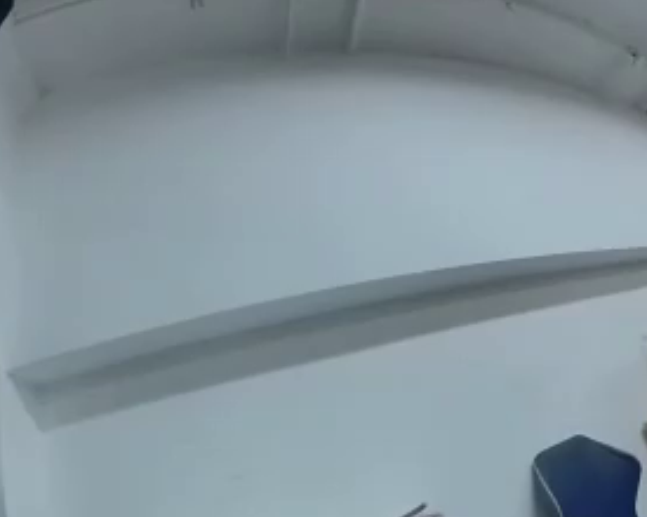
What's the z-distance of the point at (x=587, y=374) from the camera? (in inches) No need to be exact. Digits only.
49
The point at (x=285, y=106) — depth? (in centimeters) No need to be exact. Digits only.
172
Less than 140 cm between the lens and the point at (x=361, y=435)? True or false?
true
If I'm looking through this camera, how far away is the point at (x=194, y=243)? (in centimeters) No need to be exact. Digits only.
115
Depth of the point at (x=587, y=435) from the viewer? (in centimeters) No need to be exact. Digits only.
106
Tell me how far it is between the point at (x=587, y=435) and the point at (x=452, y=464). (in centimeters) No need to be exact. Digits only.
63
